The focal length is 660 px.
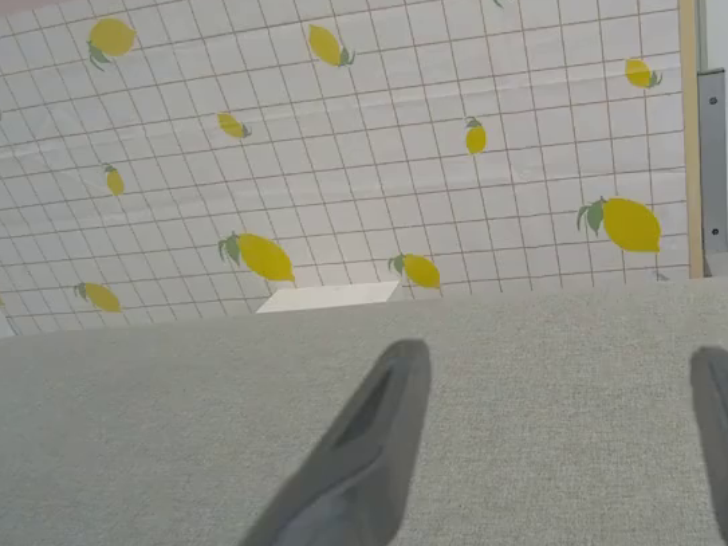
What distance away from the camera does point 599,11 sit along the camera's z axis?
80.7 cm

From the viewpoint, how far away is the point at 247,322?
0.557 meters

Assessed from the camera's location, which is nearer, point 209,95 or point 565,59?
point 565,59

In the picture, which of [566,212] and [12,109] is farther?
[12,109]

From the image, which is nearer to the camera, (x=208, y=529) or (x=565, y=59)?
(x=208, y=529)

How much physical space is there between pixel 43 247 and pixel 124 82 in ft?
1.245

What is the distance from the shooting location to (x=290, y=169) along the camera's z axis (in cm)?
107.2

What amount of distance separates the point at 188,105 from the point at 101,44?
0.143m

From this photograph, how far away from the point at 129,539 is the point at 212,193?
0.843m

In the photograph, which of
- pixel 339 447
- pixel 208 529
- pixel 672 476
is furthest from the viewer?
pixel 208 529

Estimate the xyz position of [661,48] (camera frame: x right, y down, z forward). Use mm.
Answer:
(376, -290, 795)

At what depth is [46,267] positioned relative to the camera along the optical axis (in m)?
1.342

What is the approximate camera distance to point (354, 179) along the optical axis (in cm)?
103.9

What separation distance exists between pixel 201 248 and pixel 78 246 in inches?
9.24

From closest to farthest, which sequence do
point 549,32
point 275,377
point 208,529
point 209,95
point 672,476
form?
point 672,476, point 208,529, point 275,377, point 549,32, point 209,95

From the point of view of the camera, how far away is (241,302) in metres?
1.217

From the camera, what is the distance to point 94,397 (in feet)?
1.630

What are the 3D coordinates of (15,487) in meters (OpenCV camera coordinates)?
(-0.188, 0.120, 0.418)

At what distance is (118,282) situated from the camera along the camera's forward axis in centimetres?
130.4

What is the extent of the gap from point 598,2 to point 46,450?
74.4 cm

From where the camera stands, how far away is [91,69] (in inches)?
43.68

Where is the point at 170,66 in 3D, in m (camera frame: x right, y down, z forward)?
(-0.265, -0.295, 1.060)

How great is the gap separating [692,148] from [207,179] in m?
0.737
